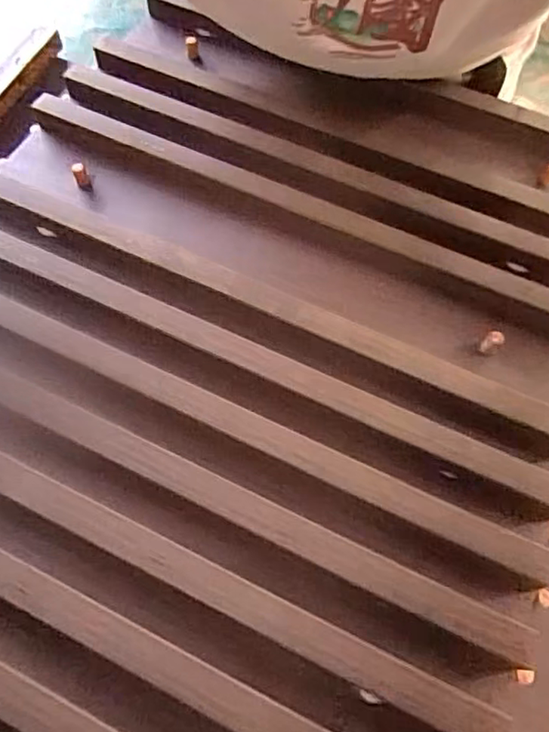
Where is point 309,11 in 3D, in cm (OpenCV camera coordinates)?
(1.6, -15.7, 25.9)

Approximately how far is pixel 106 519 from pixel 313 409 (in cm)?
13.0

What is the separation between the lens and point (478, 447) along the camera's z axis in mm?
342

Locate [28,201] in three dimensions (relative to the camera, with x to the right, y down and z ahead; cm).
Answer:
(-17.5, -11.7, 42.3)

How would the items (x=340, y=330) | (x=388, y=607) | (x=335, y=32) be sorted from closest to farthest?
(x=335, y=32) → (x=388, y=607) → (x=340, y=330)

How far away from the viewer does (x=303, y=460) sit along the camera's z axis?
335 mm

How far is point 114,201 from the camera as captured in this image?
43.2 cm

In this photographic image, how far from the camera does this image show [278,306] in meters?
0.379

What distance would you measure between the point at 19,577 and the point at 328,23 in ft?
1.003

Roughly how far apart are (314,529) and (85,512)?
0.119 meters

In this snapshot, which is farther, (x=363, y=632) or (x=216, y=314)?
(x=216, y=314)

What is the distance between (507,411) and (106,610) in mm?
248

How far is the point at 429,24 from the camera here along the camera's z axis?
263mm

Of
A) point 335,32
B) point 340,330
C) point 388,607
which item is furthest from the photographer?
point 340,330

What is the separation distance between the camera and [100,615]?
29.7cm

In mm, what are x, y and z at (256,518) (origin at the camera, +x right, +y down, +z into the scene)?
(-10, 81, 322)

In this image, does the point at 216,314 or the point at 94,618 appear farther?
the point at 216,314

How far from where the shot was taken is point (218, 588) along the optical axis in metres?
0.302

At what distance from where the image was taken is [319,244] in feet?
1.362

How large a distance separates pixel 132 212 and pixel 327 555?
0.271 meters

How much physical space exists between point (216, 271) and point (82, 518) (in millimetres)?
170

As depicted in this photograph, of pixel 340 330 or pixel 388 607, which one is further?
pixel 340 330

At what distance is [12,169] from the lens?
1.448ft
